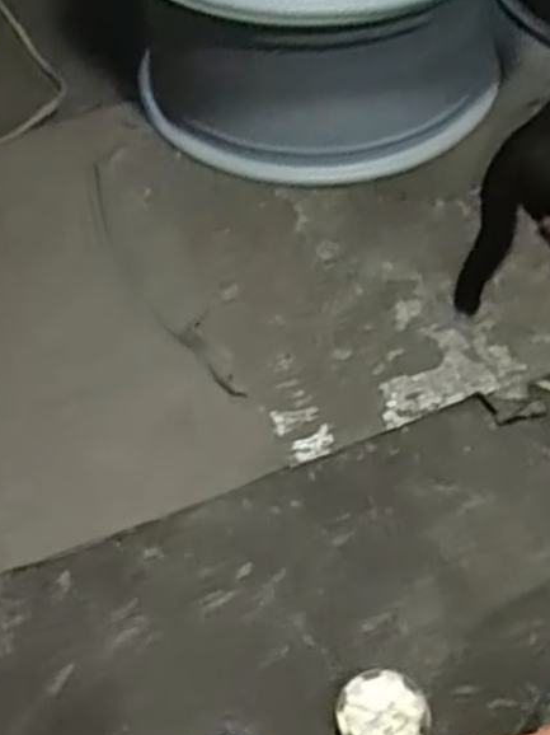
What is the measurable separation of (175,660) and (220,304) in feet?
1.273

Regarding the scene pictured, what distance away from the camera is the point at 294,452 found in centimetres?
91.8

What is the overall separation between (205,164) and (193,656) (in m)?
0.643

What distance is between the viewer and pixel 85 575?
0.846 m

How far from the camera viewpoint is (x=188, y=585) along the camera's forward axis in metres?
0.836

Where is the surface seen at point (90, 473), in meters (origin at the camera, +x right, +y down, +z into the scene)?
(-0.172, 0.099, 0.920)

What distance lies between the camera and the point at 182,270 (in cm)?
107.1

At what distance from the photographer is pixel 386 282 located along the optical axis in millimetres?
1044

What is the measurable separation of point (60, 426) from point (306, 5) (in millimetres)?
500

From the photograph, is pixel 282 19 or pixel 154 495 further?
pixel 282 19

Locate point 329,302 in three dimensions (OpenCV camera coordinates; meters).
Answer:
(0.058, -0.069, 1.040)

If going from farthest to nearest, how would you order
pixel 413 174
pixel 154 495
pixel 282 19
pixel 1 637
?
pixel 413 174
pixel 282 19
pixel 154 495
pixel 1 637

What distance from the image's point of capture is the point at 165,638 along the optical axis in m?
0.807

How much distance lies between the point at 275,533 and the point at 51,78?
2.470 ft

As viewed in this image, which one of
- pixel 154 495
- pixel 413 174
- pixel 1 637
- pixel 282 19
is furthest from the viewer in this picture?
pixel 413 174

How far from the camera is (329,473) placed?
903mm

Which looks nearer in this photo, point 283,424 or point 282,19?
point 283,424

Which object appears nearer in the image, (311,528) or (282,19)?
(311,528)

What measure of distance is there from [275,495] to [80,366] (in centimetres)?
25.5

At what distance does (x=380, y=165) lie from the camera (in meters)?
1.173

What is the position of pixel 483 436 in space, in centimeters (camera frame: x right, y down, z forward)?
(19.4, 6.4, 91.4)

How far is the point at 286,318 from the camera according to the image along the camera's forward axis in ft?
3.372

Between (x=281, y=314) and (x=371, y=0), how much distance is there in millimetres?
334
